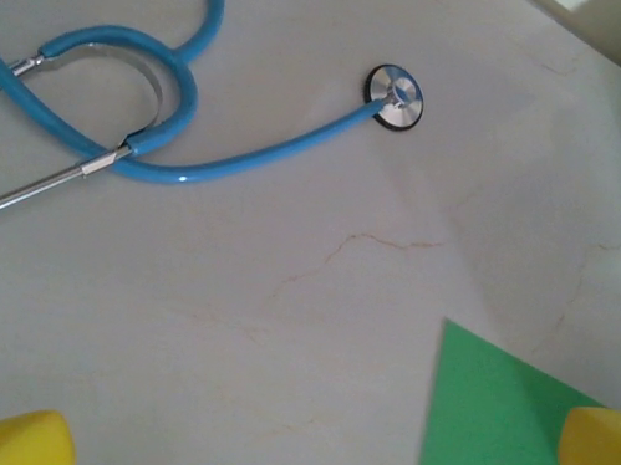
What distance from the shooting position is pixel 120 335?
0.678ft

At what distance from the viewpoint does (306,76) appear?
11.91 inches

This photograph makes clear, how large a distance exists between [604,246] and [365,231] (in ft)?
0.829

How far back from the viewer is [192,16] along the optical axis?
27.2cm

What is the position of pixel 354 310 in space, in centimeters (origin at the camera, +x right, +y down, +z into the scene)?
(2.4, 4.3, 27.0)

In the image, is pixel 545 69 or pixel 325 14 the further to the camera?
pixel 545 69

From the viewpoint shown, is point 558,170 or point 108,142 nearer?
point 108,142

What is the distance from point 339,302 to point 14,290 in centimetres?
15.4

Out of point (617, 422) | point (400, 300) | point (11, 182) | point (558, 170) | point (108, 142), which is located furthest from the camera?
point (558, 170)

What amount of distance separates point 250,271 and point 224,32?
0.455 ft

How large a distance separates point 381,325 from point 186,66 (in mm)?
174

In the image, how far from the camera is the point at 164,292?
222 millimetres

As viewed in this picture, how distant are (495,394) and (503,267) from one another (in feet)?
0.290

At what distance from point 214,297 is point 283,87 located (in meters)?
0.133

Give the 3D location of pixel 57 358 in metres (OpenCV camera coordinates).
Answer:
(-0.101, 0.051, 0.192)

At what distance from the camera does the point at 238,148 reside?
0.863ft

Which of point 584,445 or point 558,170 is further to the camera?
point 558,170

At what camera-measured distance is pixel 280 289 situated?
0.824 ft

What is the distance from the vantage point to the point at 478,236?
339 mm

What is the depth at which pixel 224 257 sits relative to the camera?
24.1 cm

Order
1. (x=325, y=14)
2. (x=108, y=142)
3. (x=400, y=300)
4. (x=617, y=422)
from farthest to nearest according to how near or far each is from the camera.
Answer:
(x=325, y=14) → (x=400, y=300) → (x=108, y=142) → (x=617, y=422)

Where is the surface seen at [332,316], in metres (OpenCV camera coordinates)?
(0.012, 0.045, 0.262)

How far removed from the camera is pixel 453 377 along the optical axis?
29.2cm
